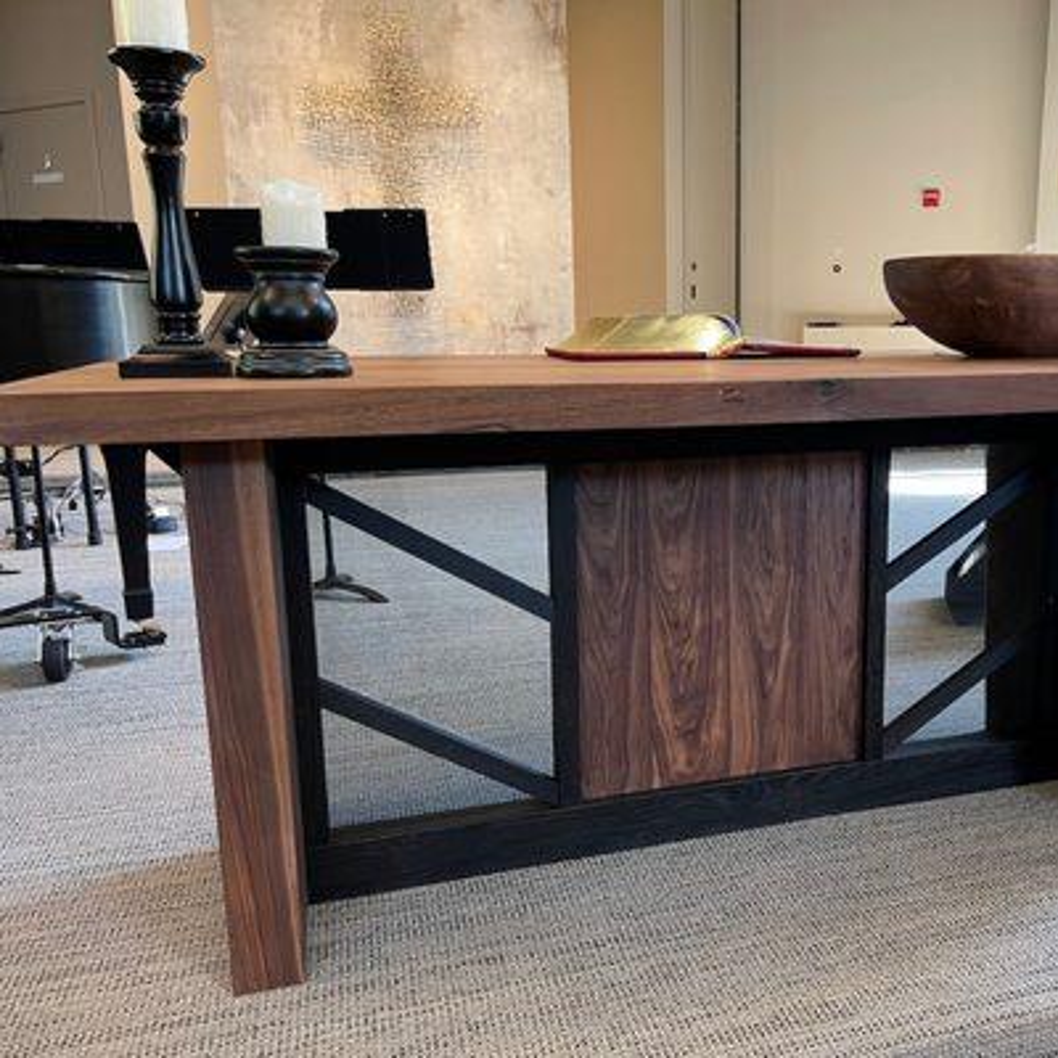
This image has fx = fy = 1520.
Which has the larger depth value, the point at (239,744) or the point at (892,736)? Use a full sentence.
Looking at the point at (239,744) and the point at (892,736), the one further back is the point at (892,736).
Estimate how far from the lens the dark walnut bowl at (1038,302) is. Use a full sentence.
The distance from the camera to the dark walnut bowl at (1038,302) comes out to 219 centimetres.
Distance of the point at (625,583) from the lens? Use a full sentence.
From where the picture was taken, the point at (625,583) is about 223 centimetres away.
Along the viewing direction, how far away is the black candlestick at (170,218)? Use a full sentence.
The depth of the black candlestick at (170,218) is 195 centimetres.
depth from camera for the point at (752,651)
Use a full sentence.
The point at (752,651) appears at a camera distance of 232 centimetres.
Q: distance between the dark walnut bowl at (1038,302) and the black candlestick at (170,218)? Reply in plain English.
Straight-line distance, the dark walnut bowl at (1038,302) to the black candlestick at (170,218): 119 centimetres.
